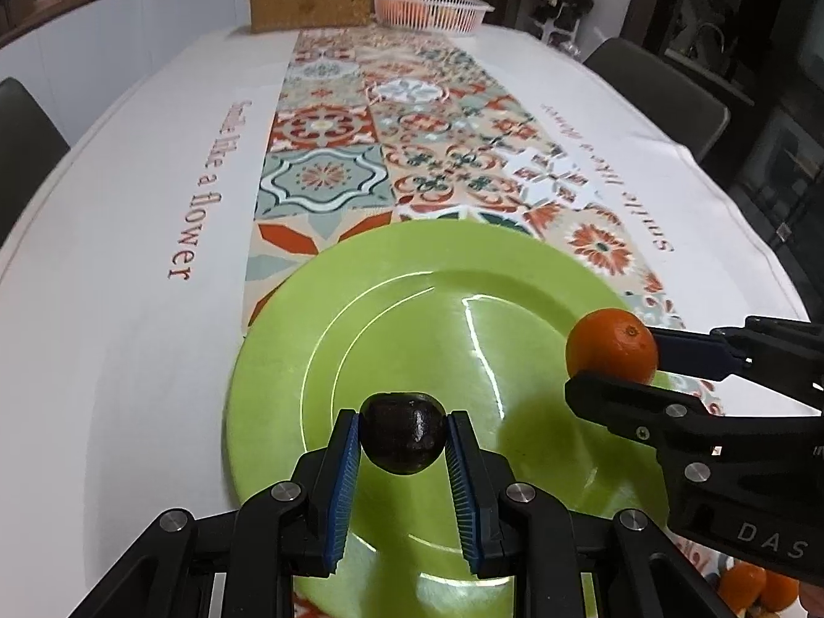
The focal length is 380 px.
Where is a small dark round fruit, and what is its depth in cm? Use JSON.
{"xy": [404, 431], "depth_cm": 11.0}
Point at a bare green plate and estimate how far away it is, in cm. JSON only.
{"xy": [407, 337], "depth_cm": 18.8}
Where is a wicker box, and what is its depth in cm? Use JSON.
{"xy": [312, 7], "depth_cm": 55.1}
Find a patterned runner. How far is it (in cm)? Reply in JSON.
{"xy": [345, 152], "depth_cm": 29.2}
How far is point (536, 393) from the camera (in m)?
0.177
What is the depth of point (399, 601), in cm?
11.1
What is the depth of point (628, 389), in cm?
10.7
